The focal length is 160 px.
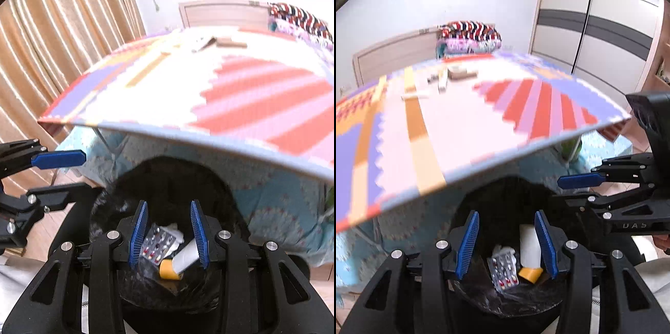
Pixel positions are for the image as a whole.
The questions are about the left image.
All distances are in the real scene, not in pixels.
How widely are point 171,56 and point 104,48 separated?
63.49 inches

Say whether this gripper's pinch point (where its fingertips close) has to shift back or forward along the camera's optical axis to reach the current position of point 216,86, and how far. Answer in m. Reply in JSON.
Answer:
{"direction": "forward", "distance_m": 0.019}

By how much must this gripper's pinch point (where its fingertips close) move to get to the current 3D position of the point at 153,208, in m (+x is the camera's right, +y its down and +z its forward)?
(-0.031, 0.043, 0.171)

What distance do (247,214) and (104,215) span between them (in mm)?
300

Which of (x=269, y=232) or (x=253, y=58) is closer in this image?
(x=253, y=58)

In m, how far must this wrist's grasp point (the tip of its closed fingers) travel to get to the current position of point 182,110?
0.09

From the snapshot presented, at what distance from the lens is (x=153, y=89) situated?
0.579 ft

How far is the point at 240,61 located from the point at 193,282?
355 mm

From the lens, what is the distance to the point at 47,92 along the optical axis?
2.978ft

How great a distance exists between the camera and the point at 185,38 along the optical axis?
0.31 metres

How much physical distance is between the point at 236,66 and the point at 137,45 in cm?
38.2

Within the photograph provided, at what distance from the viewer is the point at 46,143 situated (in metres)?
1.08

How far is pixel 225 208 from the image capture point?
192 millimetres

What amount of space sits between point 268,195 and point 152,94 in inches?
12.91

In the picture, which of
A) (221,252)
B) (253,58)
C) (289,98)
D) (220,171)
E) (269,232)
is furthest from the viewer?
(220,171)

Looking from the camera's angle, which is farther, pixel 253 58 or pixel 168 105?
pixel 253 58

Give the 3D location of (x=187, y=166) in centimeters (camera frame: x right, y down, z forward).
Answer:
(2.9, -0.1, 22.2)

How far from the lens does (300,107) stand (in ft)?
0.34

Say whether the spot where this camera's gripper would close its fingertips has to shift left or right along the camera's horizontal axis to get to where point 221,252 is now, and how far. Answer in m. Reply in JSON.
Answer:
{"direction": "right", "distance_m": 0.022}

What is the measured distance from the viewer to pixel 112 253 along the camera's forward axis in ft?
0.22

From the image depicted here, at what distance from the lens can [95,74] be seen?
32.5 centimetres

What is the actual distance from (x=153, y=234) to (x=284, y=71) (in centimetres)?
38.6

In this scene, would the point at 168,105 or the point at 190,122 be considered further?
the point at 168,105

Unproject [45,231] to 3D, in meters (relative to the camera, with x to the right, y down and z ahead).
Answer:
(-1.077, 0.559, 1.001)

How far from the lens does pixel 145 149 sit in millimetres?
495

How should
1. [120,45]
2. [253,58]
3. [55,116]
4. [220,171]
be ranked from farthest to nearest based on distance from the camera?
[120,45]
[220,171]
[55,116]
[253,58]

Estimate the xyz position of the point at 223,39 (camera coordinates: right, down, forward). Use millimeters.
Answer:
(99, -231, 203)
